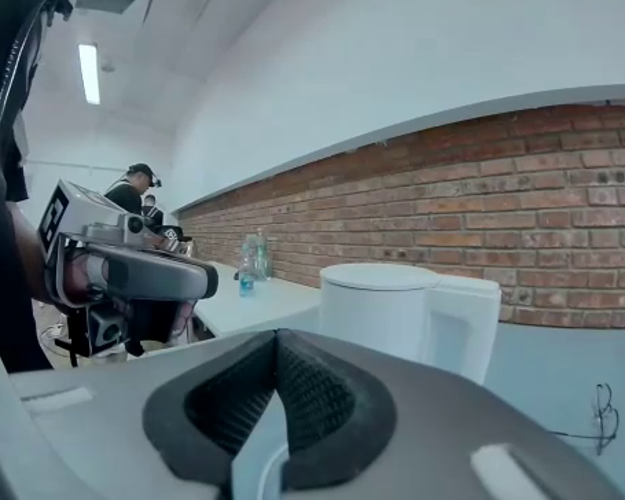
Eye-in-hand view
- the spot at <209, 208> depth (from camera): 2.19 metres.
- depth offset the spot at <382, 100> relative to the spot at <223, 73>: -0.99 metres.
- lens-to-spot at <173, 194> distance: 2.95 metres.
